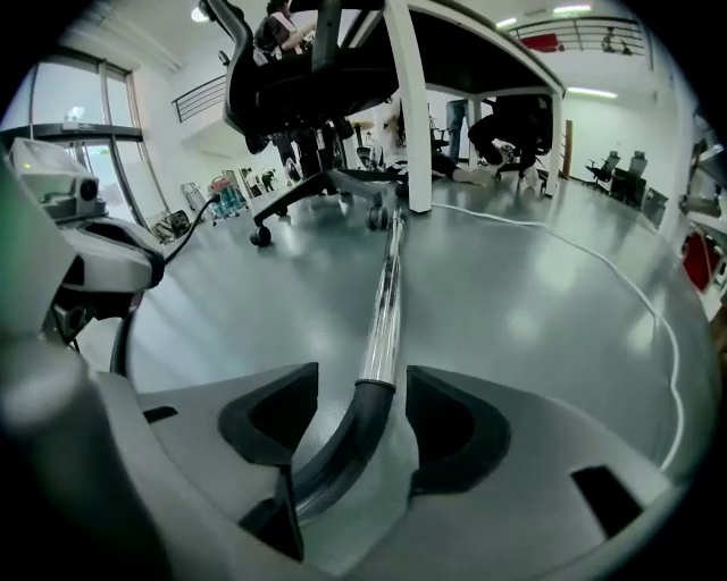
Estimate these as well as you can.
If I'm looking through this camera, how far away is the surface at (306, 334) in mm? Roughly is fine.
232
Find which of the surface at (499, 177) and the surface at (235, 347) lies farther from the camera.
surface at (499, 177)
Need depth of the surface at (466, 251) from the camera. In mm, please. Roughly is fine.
327
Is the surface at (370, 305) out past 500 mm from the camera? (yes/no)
No.
